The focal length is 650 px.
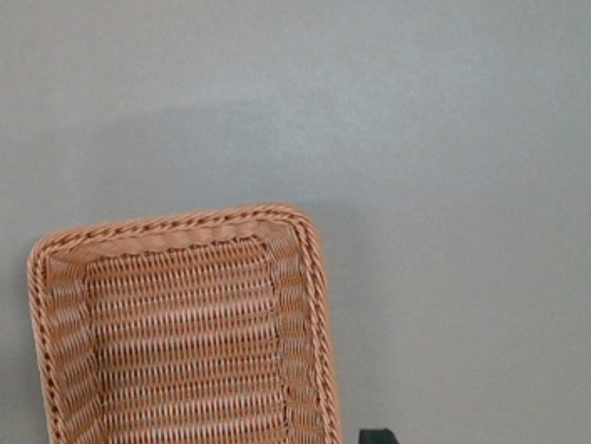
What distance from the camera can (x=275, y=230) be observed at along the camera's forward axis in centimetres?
56.3

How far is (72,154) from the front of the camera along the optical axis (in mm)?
569

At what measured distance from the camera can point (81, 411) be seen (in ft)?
1.822

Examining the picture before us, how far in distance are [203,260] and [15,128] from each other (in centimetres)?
20.9

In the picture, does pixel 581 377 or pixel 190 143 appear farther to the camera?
pixel 581 377

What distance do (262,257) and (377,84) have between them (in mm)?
189

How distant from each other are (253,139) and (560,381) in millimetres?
366

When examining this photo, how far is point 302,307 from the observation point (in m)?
0.562

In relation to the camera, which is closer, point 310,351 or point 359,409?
point 310,351

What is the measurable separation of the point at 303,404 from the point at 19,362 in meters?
0.264

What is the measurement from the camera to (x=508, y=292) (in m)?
0.632

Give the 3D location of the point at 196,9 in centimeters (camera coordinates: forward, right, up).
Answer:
(57.4, -9.0, 19.2)

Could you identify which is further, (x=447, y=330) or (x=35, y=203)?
(x=447, y=330)

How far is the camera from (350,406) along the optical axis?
2.034 ft

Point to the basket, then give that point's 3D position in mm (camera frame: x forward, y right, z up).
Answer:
[44, 371], at (519, -209, -124)

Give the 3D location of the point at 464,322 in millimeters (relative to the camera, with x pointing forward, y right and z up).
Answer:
(628, 155, -93)

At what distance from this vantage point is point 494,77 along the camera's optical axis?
61.5 centimetres

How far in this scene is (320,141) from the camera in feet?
1.963
